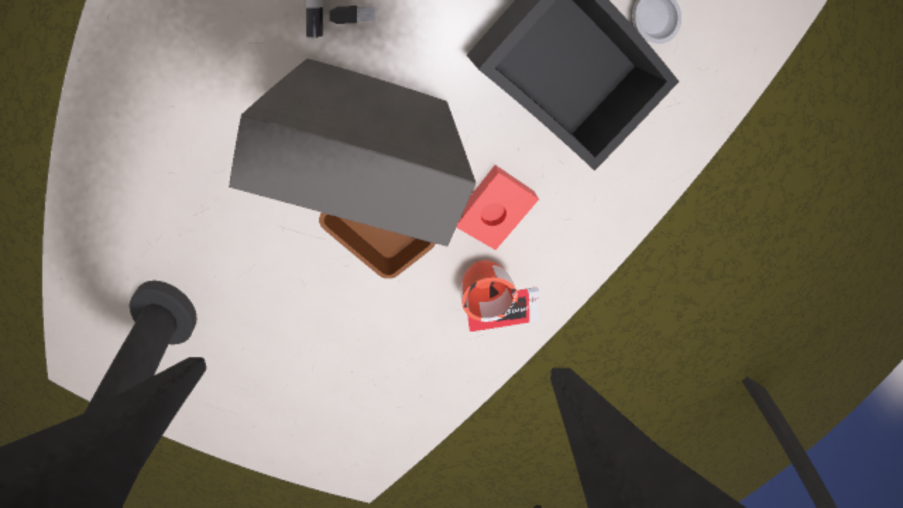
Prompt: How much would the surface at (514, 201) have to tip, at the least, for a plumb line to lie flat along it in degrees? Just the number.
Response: 90

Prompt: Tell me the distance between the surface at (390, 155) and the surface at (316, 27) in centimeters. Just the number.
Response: 19

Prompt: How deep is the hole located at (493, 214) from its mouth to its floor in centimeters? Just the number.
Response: 1

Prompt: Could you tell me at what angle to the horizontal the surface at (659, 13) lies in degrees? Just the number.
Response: 1

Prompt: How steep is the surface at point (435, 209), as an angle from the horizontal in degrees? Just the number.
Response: 0

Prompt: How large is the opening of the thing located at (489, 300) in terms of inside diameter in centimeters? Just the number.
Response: 5

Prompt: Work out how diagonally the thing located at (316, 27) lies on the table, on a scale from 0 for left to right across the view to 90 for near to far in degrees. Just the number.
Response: 86

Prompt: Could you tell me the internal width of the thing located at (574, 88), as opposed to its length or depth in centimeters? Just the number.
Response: 9

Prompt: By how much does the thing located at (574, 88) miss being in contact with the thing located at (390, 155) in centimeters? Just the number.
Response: 4

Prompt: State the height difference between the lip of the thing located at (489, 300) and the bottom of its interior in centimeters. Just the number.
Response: 4

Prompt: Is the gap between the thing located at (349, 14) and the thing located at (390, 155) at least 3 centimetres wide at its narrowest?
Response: Yes

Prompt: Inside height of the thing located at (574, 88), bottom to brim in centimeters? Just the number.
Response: 6

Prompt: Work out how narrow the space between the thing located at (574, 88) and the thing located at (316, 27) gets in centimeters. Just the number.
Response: 12

